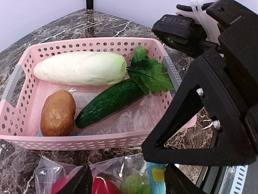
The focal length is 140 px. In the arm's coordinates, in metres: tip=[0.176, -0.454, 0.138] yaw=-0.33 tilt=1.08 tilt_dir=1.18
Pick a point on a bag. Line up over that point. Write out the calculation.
Bag: at (117, 170)
Spot straight below the gripper: (119, 180)
Offset right in the picture ≈ -0.005 m
Offset up in the picture ≈ 0.016 m
Picture right, in the arm's axes = (cos(yaw), sin(yaw)) = (cos(-0.33), sin(-0.33)) = (0.946, -0.324)
Picture up, in the arm's axes = (-sin(yaw), cos(yaw)) = (0.324, 0.946)
Move = offset right · picture right + offset up · picture up = -0.005 · (0.946, -0.324) + 0.016 · (0.324, 0.946) = (0.000, 0.017) m
Target = tip + move = (0.176, -0.454) + (0.000, 0.017) = (0.176, -0.437) m
Length of the move = √(0.000² + 0.017²) = 0.017 m
Lined up already (within 0.02 m)? 0.017 < 0.02, so yes
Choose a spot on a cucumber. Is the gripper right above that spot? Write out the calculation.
Cucumber: at (109, 103)
Spot straight below the gripper: (119, 180)
Offset right in the picture ≈ -0.021 m
Offset up in the picture ≈ 0.121 m
Picture right, in the arm's axes = (cos(yaw), sin(yaw)) = (cos(-0.33), sin(-0.33)) = (0.946, -0.324)
Picture up, in the arm's axes = (-sin(yaw), cos(yaw)) = (0.324, 0.946)
Move = offset right · picture right + offset up · picture up = -0.021 · (0.946, -0.324) + 0.121 · (0.324, 0.946) = (0.019, 0.121) m
Target = tip + move = (0.176, -0.454) + (0.019, 0.121) = (0.195, -0.333) m
Length of the move = √(0.019² + 0.121²) = 0.122 m
Lined up (within 0.02 m)? 0.122 ≥ 0.02, so no
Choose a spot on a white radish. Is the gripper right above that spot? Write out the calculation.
White radish: at (81, 67)
Spot straight below the gripper: (119, 180)
Offset right in the picture ≈ -0.075 m
Offset up in the picture ≈ 0.166 m
Picture right, in the arm's axes = (cos(yaw), sin(yaw)) = (cos(-0.33), sin(-0.33)) = (0.946, -0.324)
Picture up, in the arm's axes = (-sin(yaw), cos(yaw)) = (0.324, 0.946)
Move = offset right · picture right + offset up · picture up = -0.075 · (0.946, -0.324) + 0.166 · (0.324, 0.946) = (-0.017, 0.181) m
Target = tip + move = (0.176, -0.454) + (-0.017, 0.181) = (0.159, -0.273) m
Length of the move = √((-0.017)² + 0.181²) = 0.182 m
Lined up (within 0.02 m)? 0.182 ≥ 0.02, so no
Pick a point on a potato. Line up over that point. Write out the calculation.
Potato: at (57, 112)
Spot straight below the gripper: (119, 180)
Offset right in the picture ≈ -0.095 m
Offset up in the picture ≈ 0.082 m
Picture right, in the arm's axes = (cos(yaw), sin(yaw)) = (cos(-0.33), sin(-0.33)) = (0.946, -0.324)
Picture up, in the arm's axes = (-sin(yaw), cos(yaw)) = (0.324, 0.946)
Move = offset right · picture right + offset up · picture up = -0.095 · (0.946, -0.324) + 0.082 · (0.324, 0.946) = (-0.063, 0.108) m
Target = tip + move = (0.176, -0.454) + (-0.063, 0.108) = (0.113, -0.346) m
Length of the move = √((-0.063)² + 0.108²) = 0.125 m
Lined up already (within 0.02 m)? 0.125 ≥ 0.02, so no
